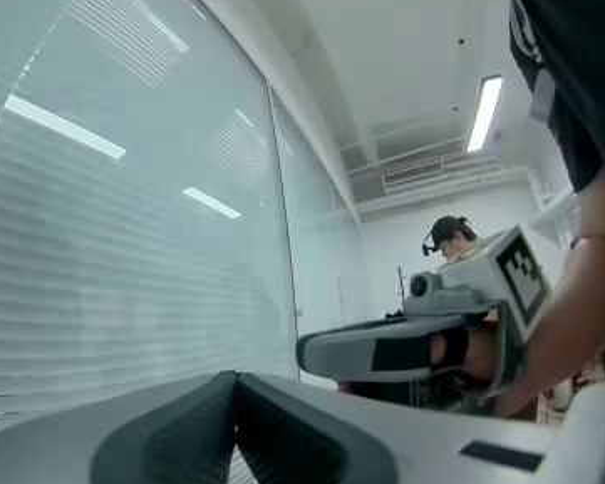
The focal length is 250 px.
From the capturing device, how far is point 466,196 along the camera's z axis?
3.913 m

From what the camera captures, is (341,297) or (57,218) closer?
(57,218)

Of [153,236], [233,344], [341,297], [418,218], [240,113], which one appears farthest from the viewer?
[418,218]

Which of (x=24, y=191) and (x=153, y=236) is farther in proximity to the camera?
(x=153, y=236)

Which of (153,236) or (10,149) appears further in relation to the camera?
(153,236)

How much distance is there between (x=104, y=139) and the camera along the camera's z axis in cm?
34.5

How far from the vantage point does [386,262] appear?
400.2 centimetres

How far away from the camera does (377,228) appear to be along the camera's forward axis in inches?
164.64

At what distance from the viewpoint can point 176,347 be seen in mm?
411

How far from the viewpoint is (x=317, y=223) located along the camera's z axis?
1.570 metres

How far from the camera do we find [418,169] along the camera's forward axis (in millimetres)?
3770

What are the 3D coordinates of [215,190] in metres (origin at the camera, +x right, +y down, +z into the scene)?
(-0.230, -0.143, 0.643)

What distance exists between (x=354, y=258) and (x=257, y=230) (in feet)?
6.721

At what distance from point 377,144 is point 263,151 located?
2946 millimetres

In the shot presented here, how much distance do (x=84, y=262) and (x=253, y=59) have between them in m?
1.361

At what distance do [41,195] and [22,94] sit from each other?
0.177m

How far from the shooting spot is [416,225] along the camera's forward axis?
158.38 inches

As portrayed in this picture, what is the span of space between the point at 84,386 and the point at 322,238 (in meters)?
1.454

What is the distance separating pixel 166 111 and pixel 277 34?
2053 mm

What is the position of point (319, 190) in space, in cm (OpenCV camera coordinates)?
(12.7, -37.7, 185.7)

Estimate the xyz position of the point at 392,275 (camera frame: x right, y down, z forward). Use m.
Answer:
(1.390, 0.500, 3.911)

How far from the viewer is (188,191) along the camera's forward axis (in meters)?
0.539

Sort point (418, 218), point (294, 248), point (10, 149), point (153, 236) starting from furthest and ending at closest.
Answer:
point (418, 218) → point (294, 248) → point (153, 236) → point (10, 149)
